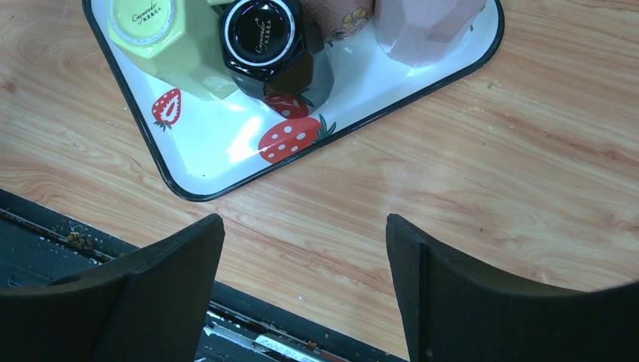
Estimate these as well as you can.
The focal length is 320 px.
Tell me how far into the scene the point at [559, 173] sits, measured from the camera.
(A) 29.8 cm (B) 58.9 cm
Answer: A
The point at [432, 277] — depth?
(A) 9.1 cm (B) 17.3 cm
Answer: A
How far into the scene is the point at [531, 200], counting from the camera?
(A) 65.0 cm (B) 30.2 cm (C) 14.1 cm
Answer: B
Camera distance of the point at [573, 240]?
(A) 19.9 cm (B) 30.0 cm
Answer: B
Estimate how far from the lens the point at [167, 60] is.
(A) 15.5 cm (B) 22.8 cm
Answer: B
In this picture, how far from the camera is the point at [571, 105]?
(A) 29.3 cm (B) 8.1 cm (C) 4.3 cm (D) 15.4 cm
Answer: A
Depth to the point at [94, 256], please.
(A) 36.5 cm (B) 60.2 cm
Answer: A
